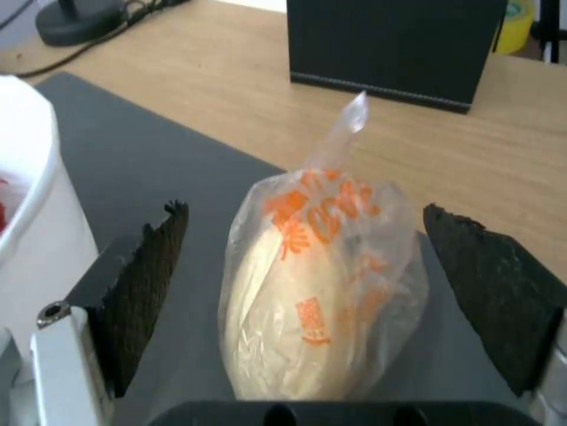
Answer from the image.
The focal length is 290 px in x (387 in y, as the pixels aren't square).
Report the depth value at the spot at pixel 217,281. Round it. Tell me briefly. 8 inches.
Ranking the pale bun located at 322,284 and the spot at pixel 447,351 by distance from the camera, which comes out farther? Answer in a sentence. The spot at pixel 447,351 sits farther back.
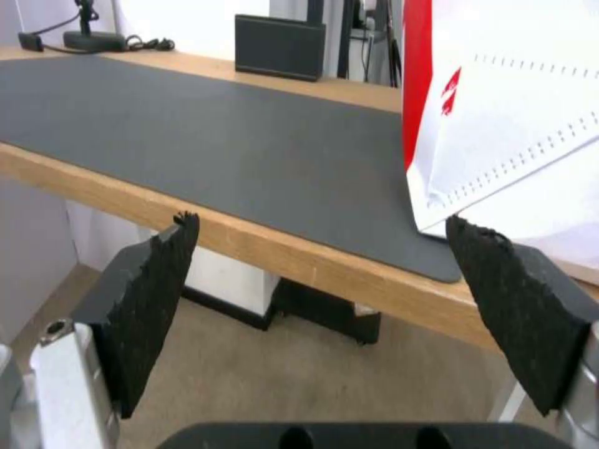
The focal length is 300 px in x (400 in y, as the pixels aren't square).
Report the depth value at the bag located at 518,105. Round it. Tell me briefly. 8 inches.
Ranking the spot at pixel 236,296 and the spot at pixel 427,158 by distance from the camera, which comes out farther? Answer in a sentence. The spot at pixel 236,296 sits farther back.
